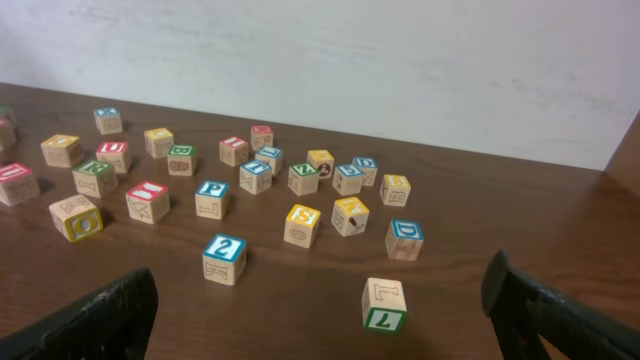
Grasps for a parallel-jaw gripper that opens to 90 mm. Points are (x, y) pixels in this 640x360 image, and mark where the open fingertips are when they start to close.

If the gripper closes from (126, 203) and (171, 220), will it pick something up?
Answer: Yes

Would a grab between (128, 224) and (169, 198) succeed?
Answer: Yes

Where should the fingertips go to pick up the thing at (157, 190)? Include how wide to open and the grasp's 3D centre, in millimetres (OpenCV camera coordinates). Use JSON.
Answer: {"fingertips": [[114, 221], [183, 201]], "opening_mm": 70, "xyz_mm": [-180, 35, 349]}

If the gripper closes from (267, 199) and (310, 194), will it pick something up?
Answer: No

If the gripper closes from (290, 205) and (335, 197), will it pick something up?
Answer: No

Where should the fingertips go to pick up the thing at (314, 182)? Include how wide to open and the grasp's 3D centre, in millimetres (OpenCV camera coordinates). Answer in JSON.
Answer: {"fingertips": [[280, 189], [324, 183]], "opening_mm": 62, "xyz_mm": [-18, 10, 431]}

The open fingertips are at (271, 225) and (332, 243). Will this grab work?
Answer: Yes

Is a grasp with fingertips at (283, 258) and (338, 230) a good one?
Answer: No

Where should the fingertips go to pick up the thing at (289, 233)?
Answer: [[278, 227], [325, 240]]

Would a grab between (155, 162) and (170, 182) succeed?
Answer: No

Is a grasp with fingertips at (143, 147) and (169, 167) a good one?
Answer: No

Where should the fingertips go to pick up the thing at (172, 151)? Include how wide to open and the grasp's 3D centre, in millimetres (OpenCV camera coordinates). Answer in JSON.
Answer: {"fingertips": [[164, 158], [195, 178]], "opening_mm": 70, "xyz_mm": [-183, -14, 429]}

